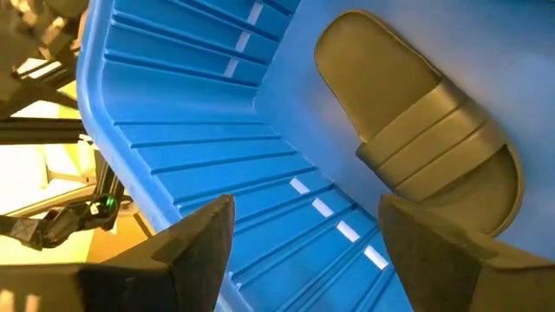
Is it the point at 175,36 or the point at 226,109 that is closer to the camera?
the point at 175,36

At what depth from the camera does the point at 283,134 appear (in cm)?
36.3

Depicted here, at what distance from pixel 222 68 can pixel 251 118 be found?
0.077m

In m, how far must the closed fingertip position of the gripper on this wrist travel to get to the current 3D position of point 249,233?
0.103

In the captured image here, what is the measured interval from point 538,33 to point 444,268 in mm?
248

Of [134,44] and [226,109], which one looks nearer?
[134,44]

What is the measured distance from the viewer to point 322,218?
0.848 ft

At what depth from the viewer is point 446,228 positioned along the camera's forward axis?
0.246ft

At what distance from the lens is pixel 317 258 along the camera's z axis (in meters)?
0.213

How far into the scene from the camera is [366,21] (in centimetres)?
26.8

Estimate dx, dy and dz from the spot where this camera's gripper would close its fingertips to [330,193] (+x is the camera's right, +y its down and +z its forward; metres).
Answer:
(0.041, 0.022, 0.194)

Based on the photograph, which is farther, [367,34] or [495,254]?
[367,34]

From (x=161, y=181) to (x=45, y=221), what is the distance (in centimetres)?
58.7

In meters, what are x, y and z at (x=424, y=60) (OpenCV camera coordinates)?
(0.122, -0.083, 0.241)

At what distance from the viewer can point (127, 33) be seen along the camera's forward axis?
0.740 ft

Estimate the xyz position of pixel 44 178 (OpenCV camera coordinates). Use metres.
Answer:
(-1.347, 0.128, 1.574)

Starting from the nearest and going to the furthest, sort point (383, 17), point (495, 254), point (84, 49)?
1. point (495, 254)
2. point (84, 49)
3. point (383, 17)

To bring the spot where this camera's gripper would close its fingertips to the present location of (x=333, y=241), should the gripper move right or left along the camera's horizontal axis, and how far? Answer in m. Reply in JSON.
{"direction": "right", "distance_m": 0.033}

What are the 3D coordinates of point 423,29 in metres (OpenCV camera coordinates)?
(0.131, -0.118, 0.260)

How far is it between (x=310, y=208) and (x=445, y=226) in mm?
192

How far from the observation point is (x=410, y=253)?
8.3 centimetres

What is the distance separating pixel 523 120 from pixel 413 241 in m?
0.217

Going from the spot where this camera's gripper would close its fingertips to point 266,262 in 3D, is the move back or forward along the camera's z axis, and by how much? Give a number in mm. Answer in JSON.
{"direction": "forward", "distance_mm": 78}

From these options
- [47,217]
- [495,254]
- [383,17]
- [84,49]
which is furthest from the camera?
[47,217]

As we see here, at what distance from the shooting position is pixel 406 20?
26.7 centimetres

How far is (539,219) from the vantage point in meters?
0.223

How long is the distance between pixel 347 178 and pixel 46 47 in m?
0.346
